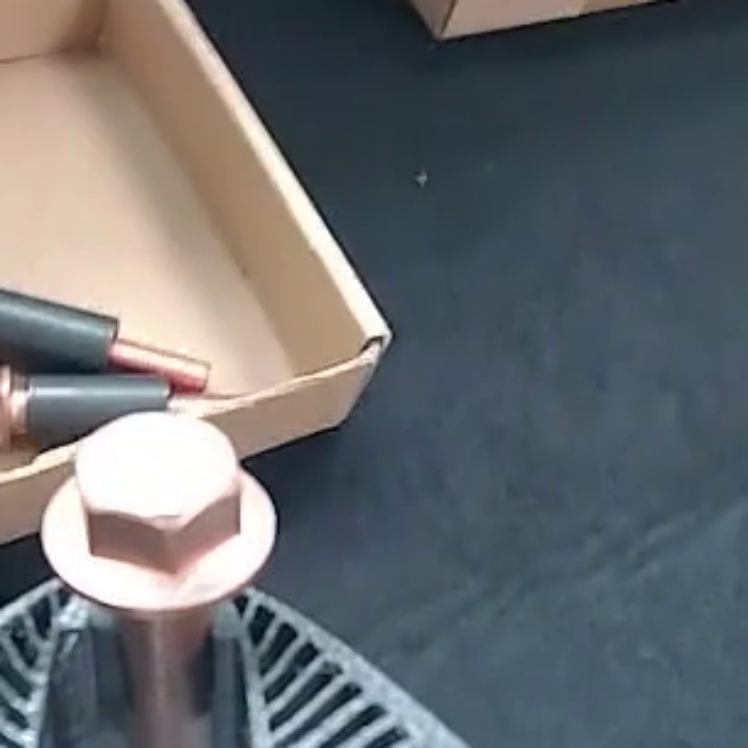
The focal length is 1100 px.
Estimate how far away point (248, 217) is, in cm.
30.1
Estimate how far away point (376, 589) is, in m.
0.28
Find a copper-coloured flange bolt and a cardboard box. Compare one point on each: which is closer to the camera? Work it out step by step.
Copper-coloured flange bolt: at (25, 332), depth: about 27.6 cm
Cardboard box: at (20, 116), depth: about 32.8 cm
Depths: 27.6 < 32.8
Closer: copper-coloured flange bolt
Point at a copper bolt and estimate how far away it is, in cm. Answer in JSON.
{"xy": [158, 533], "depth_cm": 10.4}
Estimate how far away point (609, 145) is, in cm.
37.9
